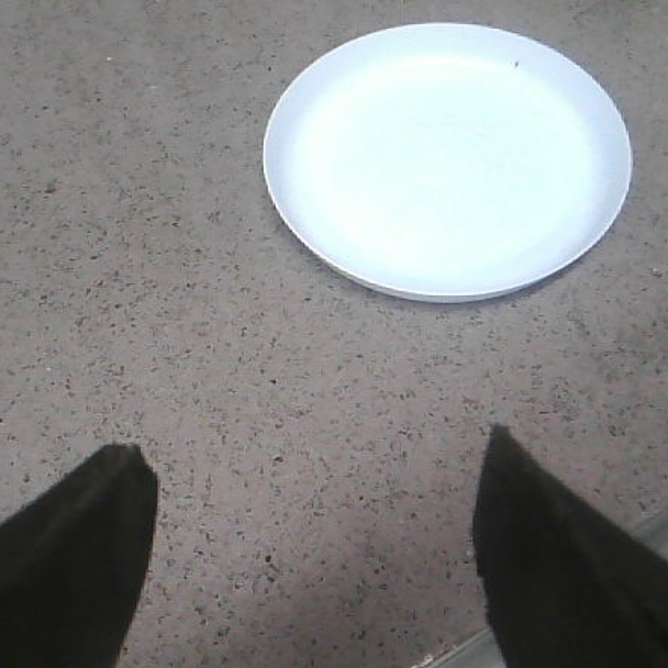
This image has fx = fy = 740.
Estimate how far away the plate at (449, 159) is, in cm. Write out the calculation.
True span ≈ 18.3 cm
Edge pixels: (261, 162), (632, 162)
Apparent span = 632 − 261 = 371 px
Distance = focal length × true span / apparent span = 740 × 18.3 / 371 = 36.5 cm
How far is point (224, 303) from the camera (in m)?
0.36
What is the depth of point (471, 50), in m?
0.42
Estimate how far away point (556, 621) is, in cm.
9.1
